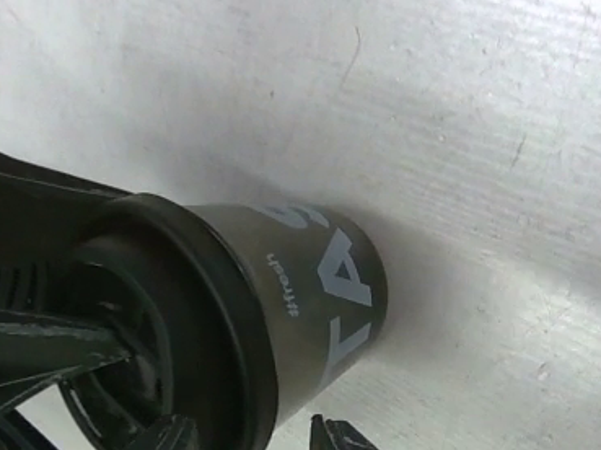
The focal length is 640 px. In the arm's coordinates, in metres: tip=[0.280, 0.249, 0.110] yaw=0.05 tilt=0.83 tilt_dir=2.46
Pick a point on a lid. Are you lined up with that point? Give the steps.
Lid: pixel (209, 339)
Spot straight below the gripper: (437, 293)
Error right in the image: about -0.017 m
Error up in the image: about 0.009 m, ignoring height (the point only appears below the landing spot because of the viewpoint)
Image right, in the arm's axes = (cos(yaw), sin(yaw)) = (cos(0.05), sin(0.05)) = (0.999, 0.050)
Image up, in the arm's axes = (-sin(yaw), cos(yaw)) = (-0.050, 0.999)
Move = error right * image right + error up * image up = -0.017 * (0.999, 0.050) + 0.009 * (-0.050, 0.999) = (-0.017, 0.008) m
New position = tip + move = (0.280, 0.249) + (-0.017, 0.008) = (0.263, 0.257) m
Length of the move = sqrt((-0.017)^2 + 0.008^2) = 0.019 m
Lined up (within 0.02 m)? 0.019 < 0.02, so yes
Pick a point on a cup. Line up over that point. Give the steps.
Cup: pixel (316, 300)
Spot straight below the gripper: (437, 293)
Error right in the image: about -0.013 m
Error up in the image: about 0.009 m
Image right, in the arm's axes = (cos(yaw), sin(yaw)) = (cos(0.05), sin(0.05)) = (0.999, 0.050)
Image up, in the arm's axes = (-sin(yaw), cos(yaw)) = (-0.050, 0.999)
Move = error right * image right + error up * image up = -0.013 * (0.999, 0.050) + 0.009 * (-0.050, 0.999) = (-0.013, 0.008) m
New position = tip + move = (0.280, 0.249) + (-0.013, 0.008) = (0.267, 0.257) m
Length of the move = sqrt((-0.013)^2 + 0.008^2) = 0.015 m
Lined up already (within 0.02 m)? 0.015 < 0.02, so yes
